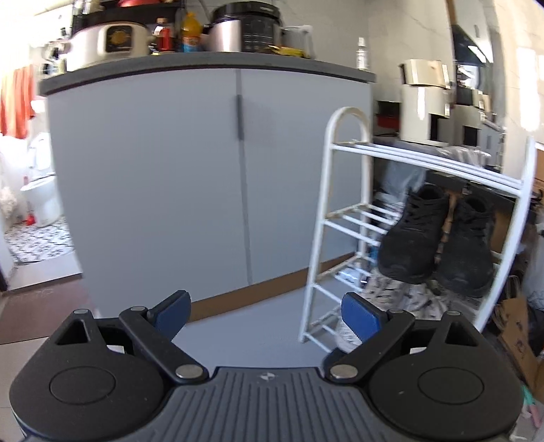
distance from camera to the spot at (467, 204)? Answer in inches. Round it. Close to 14 in.
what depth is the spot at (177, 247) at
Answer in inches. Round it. I'd say 26 in.
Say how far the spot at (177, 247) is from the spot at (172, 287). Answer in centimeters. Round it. They're about 13 cm apart.
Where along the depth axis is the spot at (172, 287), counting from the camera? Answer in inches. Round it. That's 27 in.
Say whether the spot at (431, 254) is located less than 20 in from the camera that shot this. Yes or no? Yes.
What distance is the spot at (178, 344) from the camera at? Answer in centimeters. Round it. Somewhere near 69 cm.
